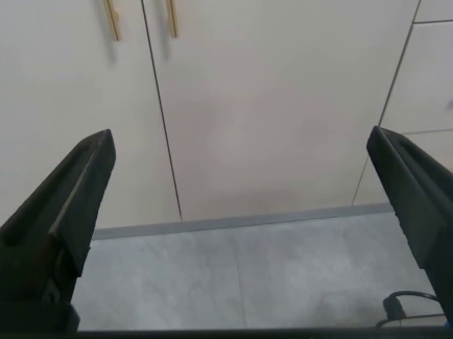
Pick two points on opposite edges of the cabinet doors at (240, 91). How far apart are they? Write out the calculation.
Real size ≈ 38.8 cm
Edges: (161, 91), (386, 91)
Apparent size = 386 − 161 = 225 px
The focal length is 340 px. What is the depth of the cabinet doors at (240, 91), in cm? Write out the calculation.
Distance = focal length × real size / apparent size = 340 × 38.8 / 225 = 58.6 cm
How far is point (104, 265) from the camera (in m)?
0.810
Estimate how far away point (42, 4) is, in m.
0.444
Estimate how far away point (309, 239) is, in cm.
84.8
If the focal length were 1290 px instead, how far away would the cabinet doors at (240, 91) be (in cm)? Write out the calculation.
Distance = focal length × real size / apparent size = 1290 × 38.8 / 225 = 222.5 cm
